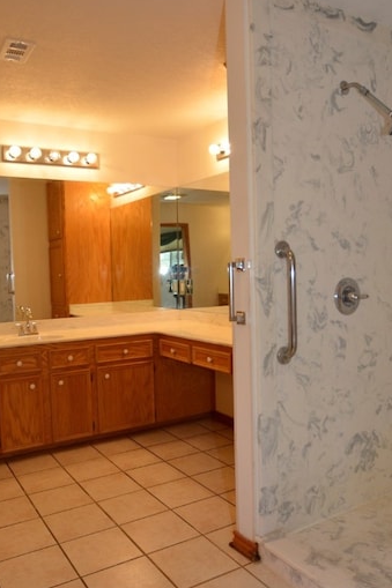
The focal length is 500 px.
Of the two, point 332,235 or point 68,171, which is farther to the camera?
point 68,171

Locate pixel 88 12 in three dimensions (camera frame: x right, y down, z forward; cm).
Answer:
(-49, -127, 224)

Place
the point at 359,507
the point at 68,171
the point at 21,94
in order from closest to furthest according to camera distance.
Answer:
the point at 359,507 → the point at 21,94 → the point at 68,171

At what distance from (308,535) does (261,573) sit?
0.28 meters

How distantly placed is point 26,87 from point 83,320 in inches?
72.1

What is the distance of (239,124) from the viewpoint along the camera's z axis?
211 cm

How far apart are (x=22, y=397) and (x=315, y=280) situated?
216cm

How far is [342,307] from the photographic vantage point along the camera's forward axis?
2380 millimetres

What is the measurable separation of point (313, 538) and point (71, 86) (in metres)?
2.86

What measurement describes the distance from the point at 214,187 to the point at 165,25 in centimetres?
170

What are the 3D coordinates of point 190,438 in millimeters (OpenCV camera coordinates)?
(-50, 1094, 3748)

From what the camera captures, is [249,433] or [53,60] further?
[53,60]

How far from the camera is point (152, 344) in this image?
3.87 m

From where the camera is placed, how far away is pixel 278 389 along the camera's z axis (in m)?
2.17

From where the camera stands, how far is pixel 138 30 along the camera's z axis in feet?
7.99

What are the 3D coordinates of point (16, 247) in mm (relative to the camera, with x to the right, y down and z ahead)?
(-1406, -361, 3826)

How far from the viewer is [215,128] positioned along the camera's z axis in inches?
158

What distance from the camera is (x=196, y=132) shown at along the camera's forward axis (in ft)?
13.9

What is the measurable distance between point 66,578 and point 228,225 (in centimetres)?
281

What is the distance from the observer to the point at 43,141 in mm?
3901

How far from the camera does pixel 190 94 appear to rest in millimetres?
3331

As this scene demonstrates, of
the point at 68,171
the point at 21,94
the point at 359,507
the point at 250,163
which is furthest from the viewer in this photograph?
the point at 68,171

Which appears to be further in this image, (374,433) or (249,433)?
(374,433)
